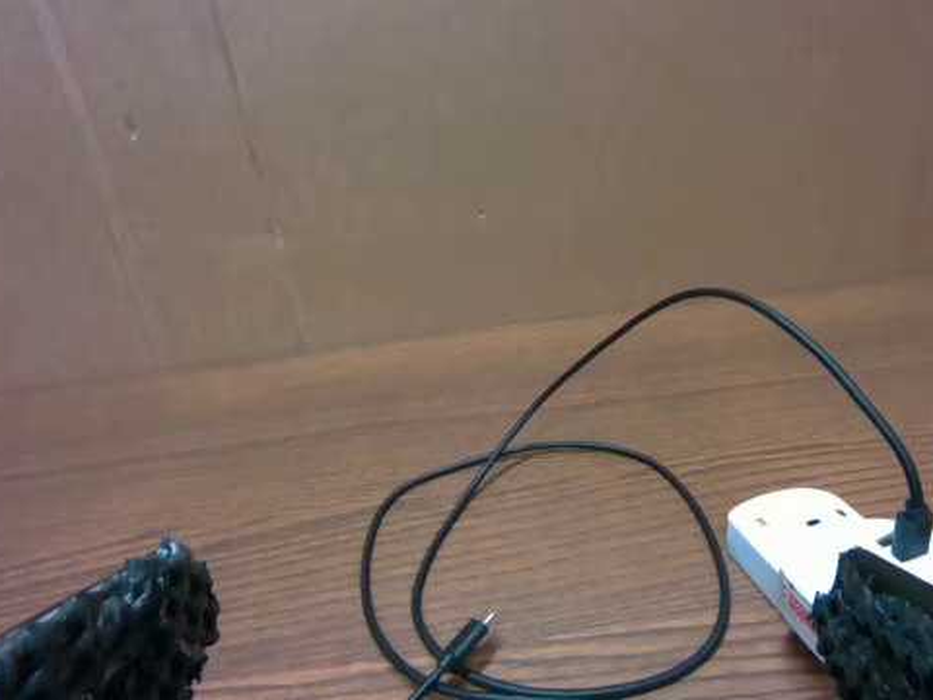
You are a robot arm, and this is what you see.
(1) What advance is still needed to bring the fingertips level with the black plug seen at [914, 518], in cm? Format: JSON
Solution: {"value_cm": 11.7}
(2) Work out how far left or right the black plug seen at [914, 518] is from the claw. Measure in cm. Format: JSON Use signs: + is right.
Solution: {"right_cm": 14.5}
